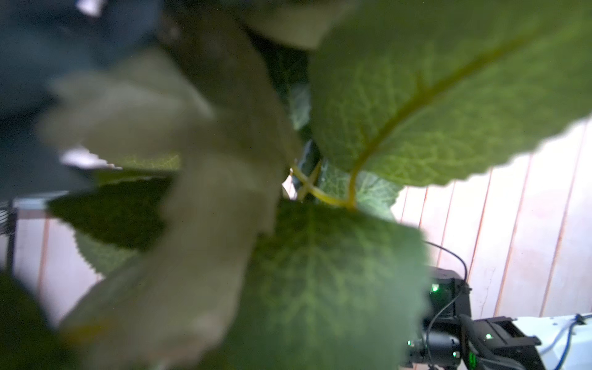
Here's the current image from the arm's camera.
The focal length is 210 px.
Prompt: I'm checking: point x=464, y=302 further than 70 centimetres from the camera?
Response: no

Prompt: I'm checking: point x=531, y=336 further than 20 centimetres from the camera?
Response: yes

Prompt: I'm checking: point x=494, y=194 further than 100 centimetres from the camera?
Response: no

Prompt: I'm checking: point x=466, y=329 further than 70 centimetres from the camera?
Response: no

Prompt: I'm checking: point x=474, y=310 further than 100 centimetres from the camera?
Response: no

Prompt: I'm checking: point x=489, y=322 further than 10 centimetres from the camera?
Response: yes

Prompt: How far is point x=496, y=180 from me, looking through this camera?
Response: approximately 56.6 centimetres

